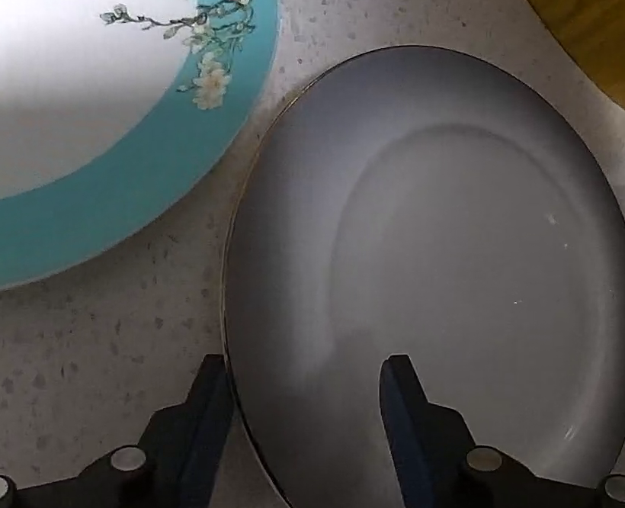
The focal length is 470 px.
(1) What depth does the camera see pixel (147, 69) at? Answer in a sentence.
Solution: Pixel (147, 69) sits 14.8 centimeters from the camera.
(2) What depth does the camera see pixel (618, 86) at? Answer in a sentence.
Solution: Pixel (618, 86) sits 26.2 centimeters from the camera.
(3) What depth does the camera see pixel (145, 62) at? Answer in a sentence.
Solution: Pixel (145, 62) sits 14.8 centimeters from the camera.
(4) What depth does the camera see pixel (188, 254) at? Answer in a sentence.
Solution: Pixel (188, 254) sits 14.7 centimeters from the camera.
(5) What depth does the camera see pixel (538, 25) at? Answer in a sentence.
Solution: Pixel (538, 25) sits 26.6 centimeters from the camera.
